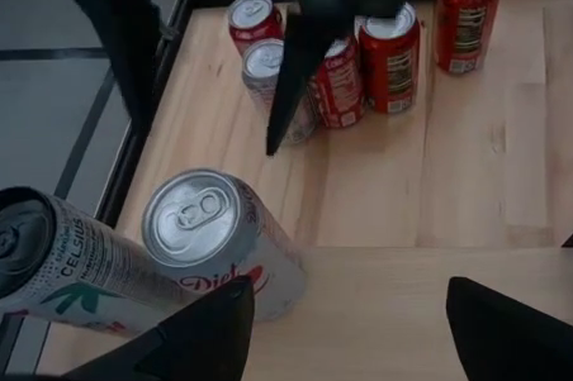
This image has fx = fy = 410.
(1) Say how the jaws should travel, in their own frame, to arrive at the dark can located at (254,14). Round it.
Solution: 8 centimetres to the left, 12 centimetres up and 42 centimetres forward.
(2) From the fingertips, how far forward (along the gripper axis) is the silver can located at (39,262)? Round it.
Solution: 6 centimetres.
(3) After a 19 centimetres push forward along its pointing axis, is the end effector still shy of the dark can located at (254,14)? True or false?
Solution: True.
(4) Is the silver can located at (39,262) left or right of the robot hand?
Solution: Left.
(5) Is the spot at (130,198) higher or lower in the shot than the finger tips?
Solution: Higher.
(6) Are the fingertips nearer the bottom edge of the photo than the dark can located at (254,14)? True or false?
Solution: True.
